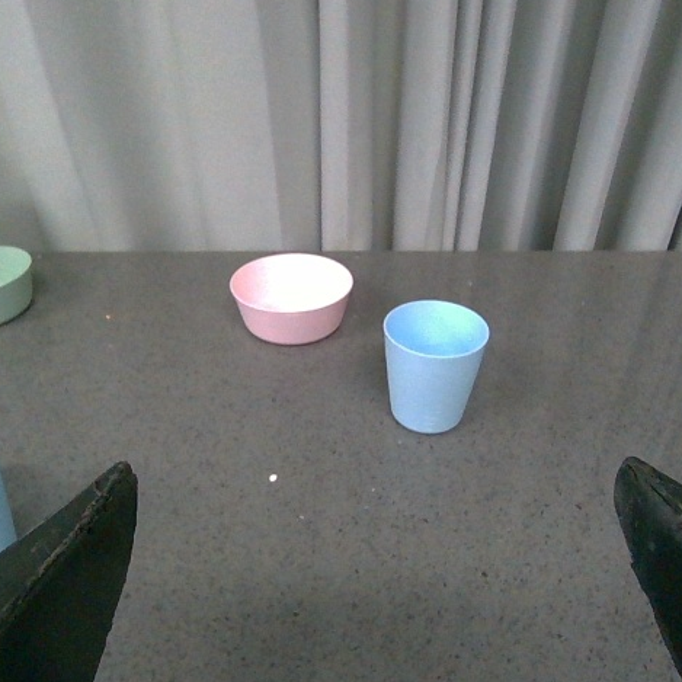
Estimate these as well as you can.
Operator: how long is the cup at (x=434, y=338)
A) 10.6 centimetres B) 4.4 centimetres C) 2.8 centimetres D) 6.8 centimetres
Robot: A
Operator: Looking at the cup at (x=434, y=338), how wide is it?
A) 6.7 centimetres B) 1.0 centimetres C) 1.9 centimetres D) 3.5 centimetres
Robot: A
Operator: Of the two, the pink bowl at (x=291, y=295) and the cup at (x=434, y=338), which one is farther back?
A) the pink bowl B) the cup
Robot: A
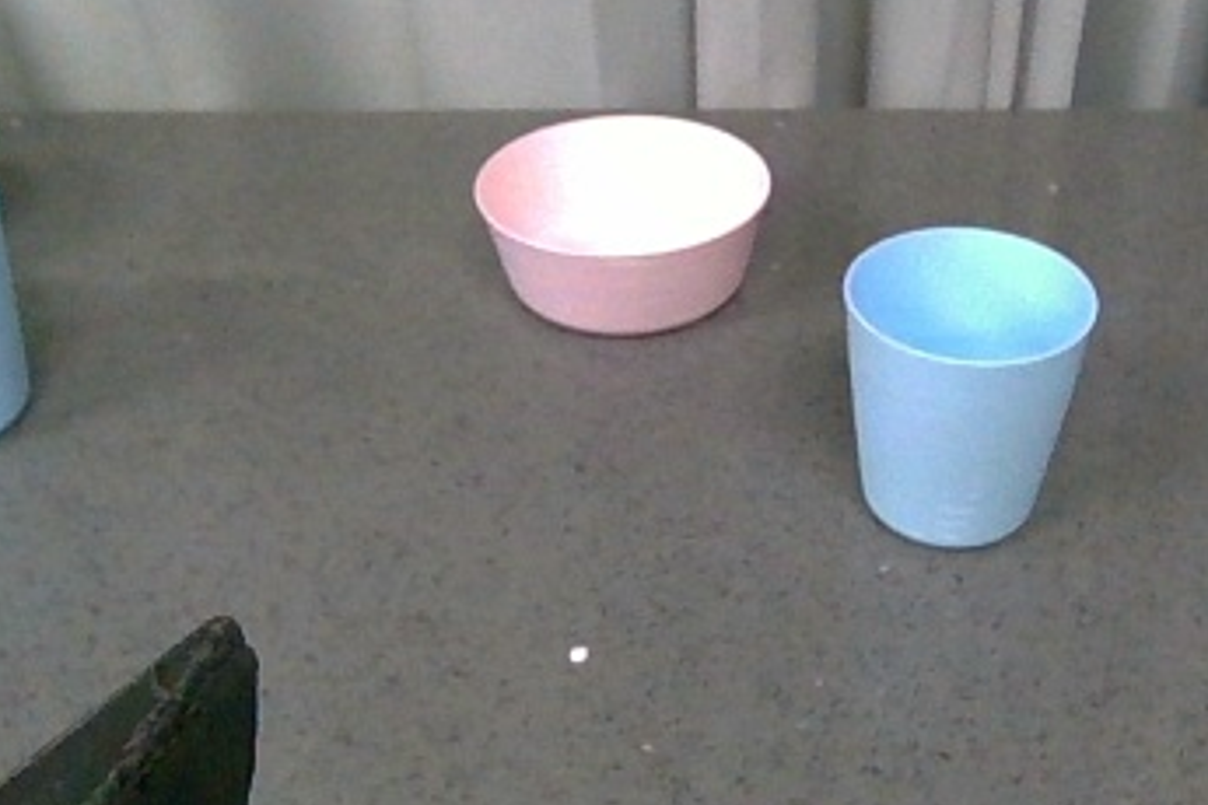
Operator: Of the two, the pink bowl at (x=621, y=218) and the cup at (x=971, y=320), which one is farther back?
A) the cup B) the pink bowl
Robot: B
